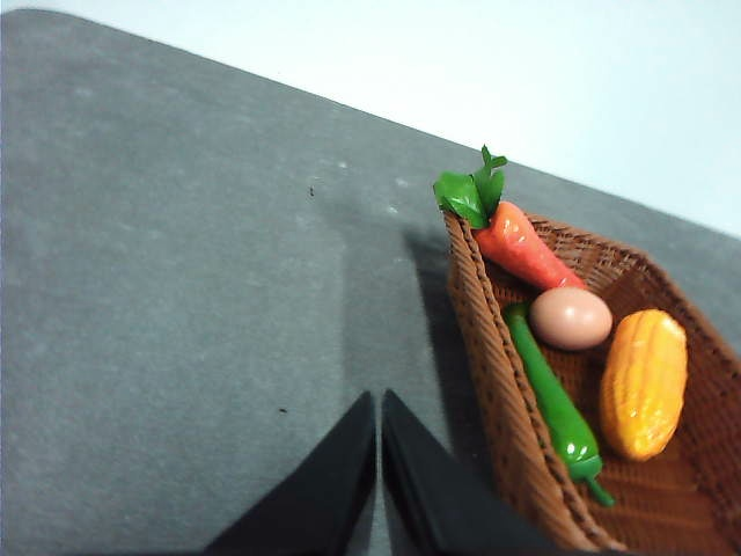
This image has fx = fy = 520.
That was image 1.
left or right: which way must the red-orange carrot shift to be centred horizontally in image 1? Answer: Left.
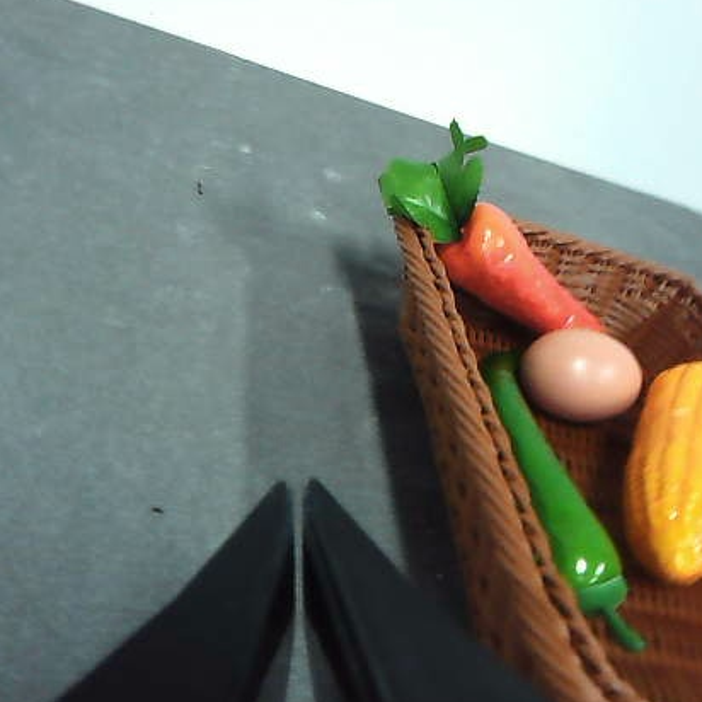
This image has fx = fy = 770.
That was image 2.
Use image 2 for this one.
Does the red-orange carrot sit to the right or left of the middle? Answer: Right.
